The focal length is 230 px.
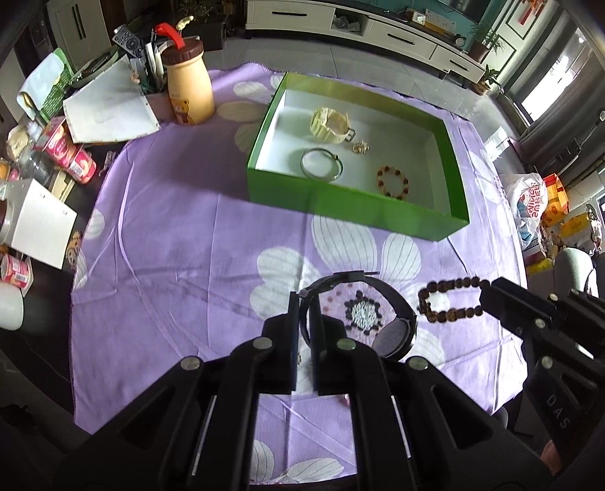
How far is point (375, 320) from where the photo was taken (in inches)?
10.14

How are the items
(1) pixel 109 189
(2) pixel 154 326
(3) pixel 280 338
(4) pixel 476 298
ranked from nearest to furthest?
(3) pixel 280 338
(2) pixel 154 326
(1) pixel 109 189
(4) pixel 476 298

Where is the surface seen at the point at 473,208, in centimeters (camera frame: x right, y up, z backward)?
(31.7, 5.8, -34.4)

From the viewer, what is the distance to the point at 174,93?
25.5 centimetres

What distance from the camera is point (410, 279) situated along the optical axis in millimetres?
281

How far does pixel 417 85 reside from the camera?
124.1cm

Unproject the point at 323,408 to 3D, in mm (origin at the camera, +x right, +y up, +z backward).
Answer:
(24, -192, -214)

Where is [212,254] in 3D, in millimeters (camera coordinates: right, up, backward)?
(-105, -17, -257)

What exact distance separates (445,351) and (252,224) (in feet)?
1.03

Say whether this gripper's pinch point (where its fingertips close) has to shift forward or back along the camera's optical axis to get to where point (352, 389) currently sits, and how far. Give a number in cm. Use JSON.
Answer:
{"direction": "back", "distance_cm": 7.0}

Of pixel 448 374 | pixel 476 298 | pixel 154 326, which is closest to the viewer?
pixel 154 326

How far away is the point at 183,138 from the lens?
0.31m

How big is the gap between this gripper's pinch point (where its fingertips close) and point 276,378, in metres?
0.07

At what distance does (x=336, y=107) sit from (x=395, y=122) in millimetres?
105

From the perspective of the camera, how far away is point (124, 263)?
234 mm

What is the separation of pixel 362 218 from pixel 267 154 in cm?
15.8

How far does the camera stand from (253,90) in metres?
0.36

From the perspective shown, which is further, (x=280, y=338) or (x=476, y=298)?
(x=476, y=298)

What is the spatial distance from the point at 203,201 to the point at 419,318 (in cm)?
31.7

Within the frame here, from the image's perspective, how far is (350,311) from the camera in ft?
0.84

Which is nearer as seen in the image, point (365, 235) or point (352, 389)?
point (352, 389)

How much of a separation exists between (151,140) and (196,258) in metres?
0.23

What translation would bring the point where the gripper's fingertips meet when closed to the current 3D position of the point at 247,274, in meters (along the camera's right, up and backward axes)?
(-0.062, -0.004, -0.125)

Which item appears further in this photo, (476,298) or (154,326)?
(476,298)

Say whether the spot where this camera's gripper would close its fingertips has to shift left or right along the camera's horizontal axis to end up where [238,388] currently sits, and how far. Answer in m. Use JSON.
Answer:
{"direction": "left", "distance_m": 0.019}

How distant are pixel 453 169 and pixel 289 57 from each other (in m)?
1.37

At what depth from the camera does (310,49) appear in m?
1.20
